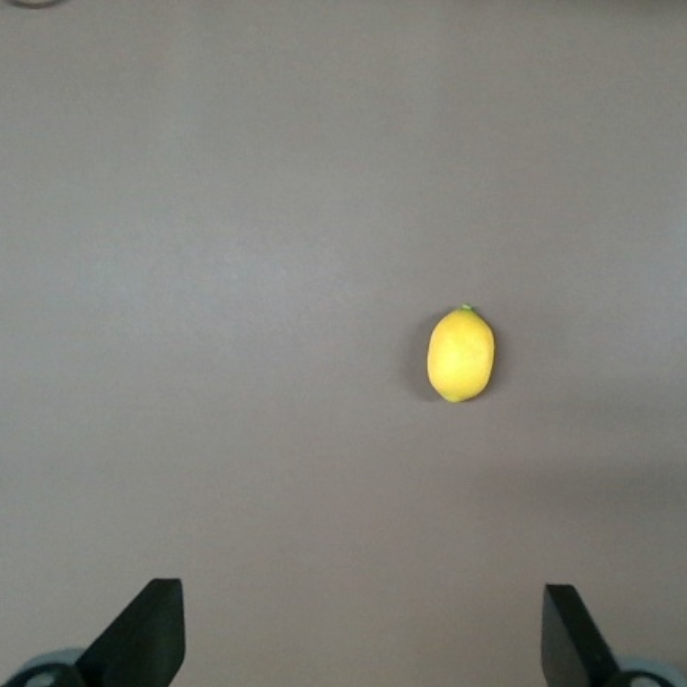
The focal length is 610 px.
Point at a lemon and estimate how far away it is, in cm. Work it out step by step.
Position in the image: (461, 354)
Edge pixels: (461, 305), (461, 401)
Span in the image = 401 - 305 = 96 px
Real span ~ 9.1 cm
Distance = focal length * real span / span in the image = 610 * 9.1 / 96 = 57.8 cm
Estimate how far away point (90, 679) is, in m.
0.112
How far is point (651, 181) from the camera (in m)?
0.595
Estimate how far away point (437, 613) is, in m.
0.632
